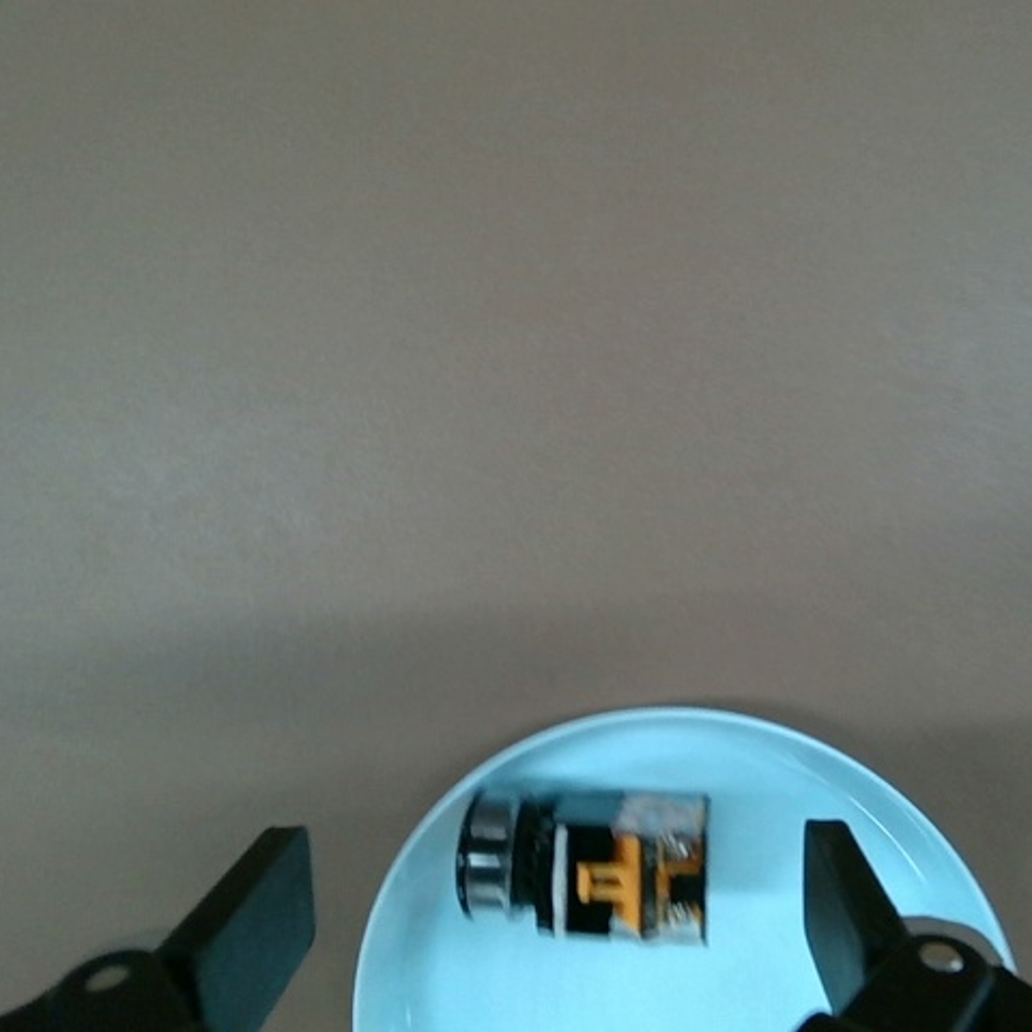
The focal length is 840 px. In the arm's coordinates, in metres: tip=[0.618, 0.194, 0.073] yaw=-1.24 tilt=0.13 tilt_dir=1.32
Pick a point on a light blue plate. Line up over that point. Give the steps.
Light blue plate: at (439, 968)
Where the gripper would land: (606, 741)
Error right in the image ≈ -0.051 m
Error up in the image ≈ -0.069 m
Image right, in the arm's axes = (cos(yaw), sin(yaw)) = (cos(-1.24), sin(-1.24)) = (0.325, -0.946)
Image up, in the arm's axes = (-sin(yaw), cos(yaw)) = (0.946, 0.325)
Move = error right × image right + error up × image up = -0.051 × (0.325, -0.946) + (-0.069) × (0.946, 0.325) = (-0.082, 0.026) m
Target = tip + move = (0.618, 0.194) + (-0.082, 0.026) = (0.536, 0.220) m
Length of the move = √((-0.082)² + 0.026²) = 0.086 m
Lined up already (within 0.02 m)? 0.086 ≥ 0.02, so no
